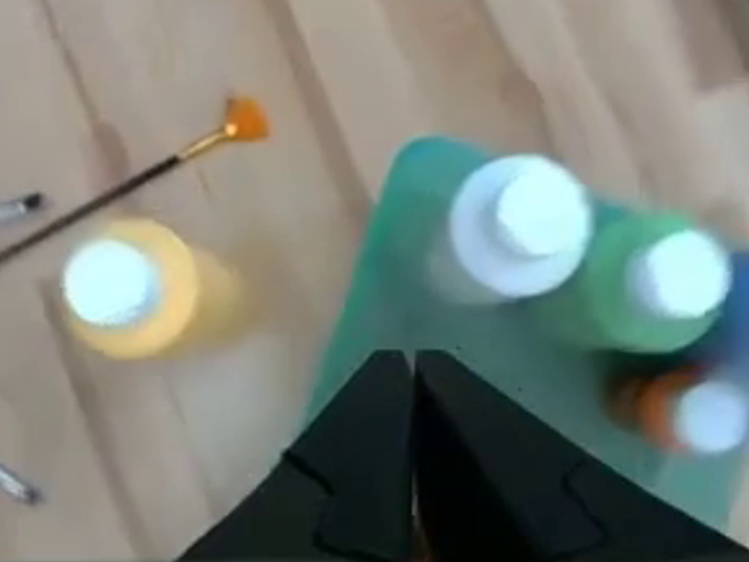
Which side of the image would the small yellow bottle at [154, 296] move toward on its way to the green bottle at [638, 306], the left or the right?
Answer:
right
Does the green bottle at [638, 306] have a width smaller than 120 millimetres? (yes/no)
Answer:
yes
